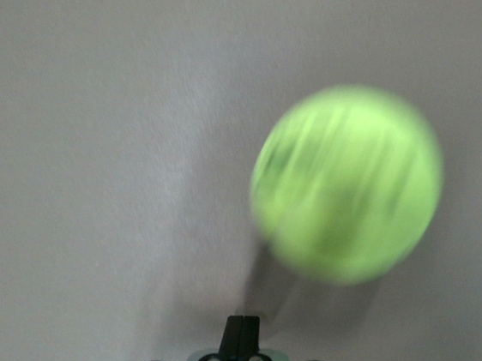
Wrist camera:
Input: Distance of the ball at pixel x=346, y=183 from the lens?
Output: Close to 0.147 meters.
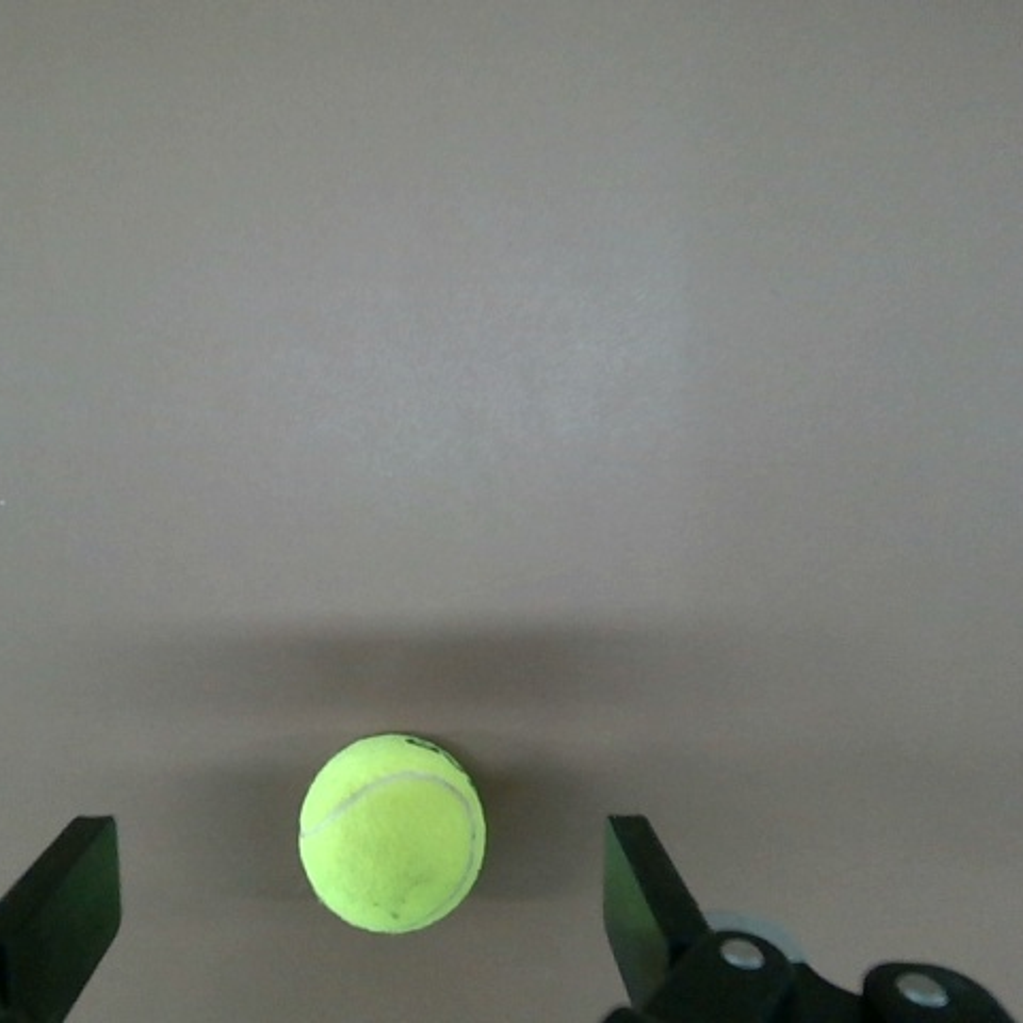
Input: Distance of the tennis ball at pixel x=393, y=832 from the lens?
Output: Close to 0.272 meters.
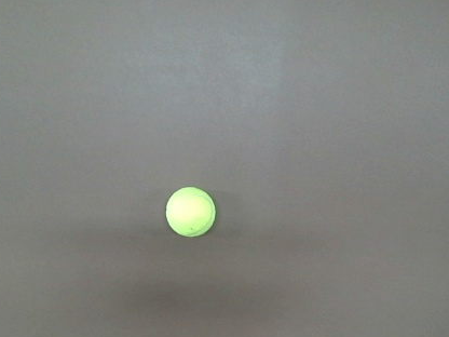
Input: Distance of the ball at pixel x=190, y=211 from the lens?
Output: Close to 0.541 meters.
